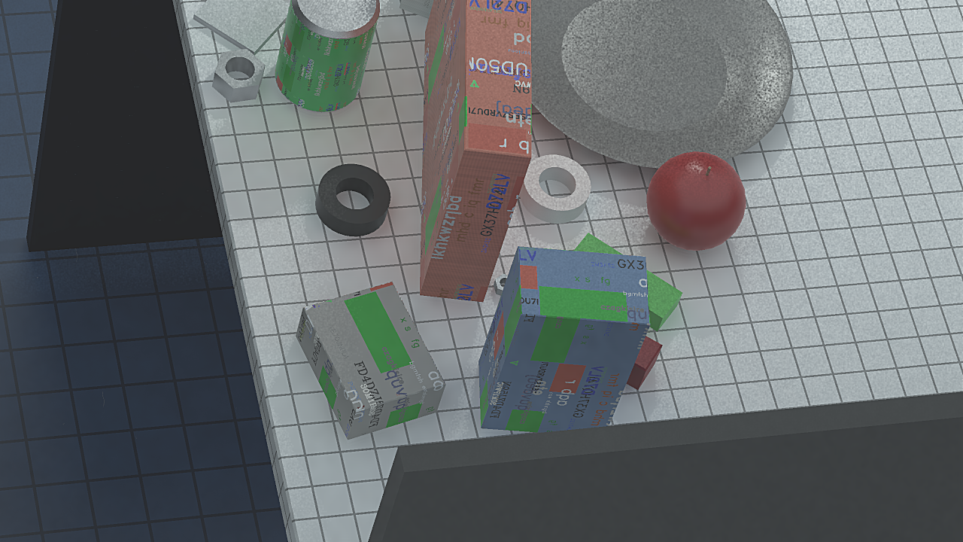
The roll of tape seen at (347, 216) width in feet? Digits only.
0.2
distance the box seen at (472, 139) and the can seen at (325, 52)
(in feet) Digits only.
0.7
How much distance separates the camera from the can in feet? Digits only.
9.3
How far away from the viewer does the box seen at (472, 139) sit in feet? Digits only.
8.7
